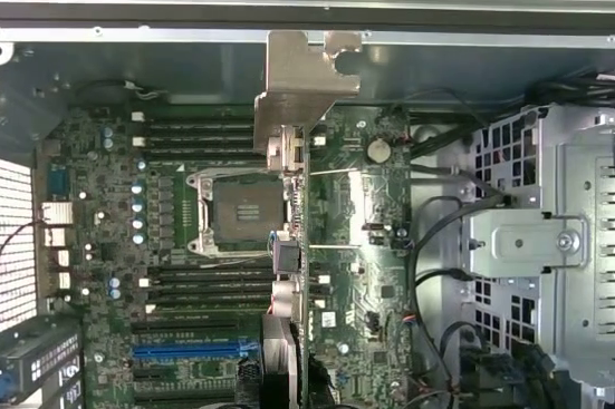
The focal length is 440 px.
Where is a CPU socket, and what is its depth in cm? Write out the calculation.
Position in the image: (242, 206)
Edges: (236, 168), (236, 256)
Apparent size = 256 - 168 = 88 px
Real size: about 7.4 cm
Depth = focal length * real size / apparent size = 440 * 7.4 / 88 = 37.0 cm
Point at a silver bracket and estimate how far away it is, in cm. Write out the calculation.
Position in the image: (517, 243)
Edges: (529, 210), (529, 275)
Apparent size = 275 - 210 = 65 px
Real size: about 4.7 cm
Depth = focal length * real size / apparent size = 440 * 4.7 / 65 = 31.8 cm
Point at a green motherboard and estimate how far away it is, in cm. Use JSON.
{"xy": [172, 299], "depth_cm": 37.1}
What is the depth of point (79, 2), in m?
0.22
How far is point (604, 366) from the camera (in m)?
0.30
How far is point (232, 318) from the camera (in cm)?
37.5
